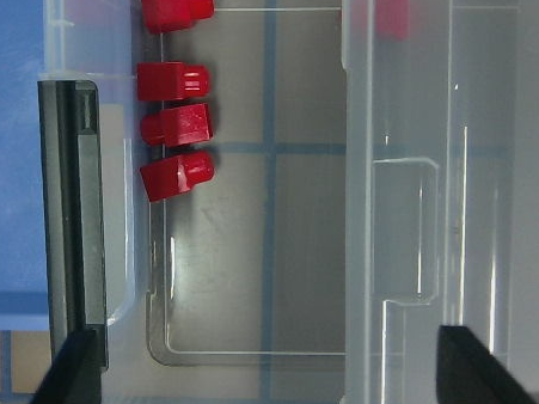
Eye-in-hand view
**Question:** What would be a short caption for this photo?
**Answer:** Red blocks in a clear plastic bin

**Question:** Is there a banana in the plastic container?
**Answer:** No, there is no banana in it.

**Question:** What's the distance from the claw tips to the point at pixel x=173, y=78? Use a full sentence.
**Answer:** The separation between the fingertips and the point at pixel x=173, y=78 measures 12.0 inches.

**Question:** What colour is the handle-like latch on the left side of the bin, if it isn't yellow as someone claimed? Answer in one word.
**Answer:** Black

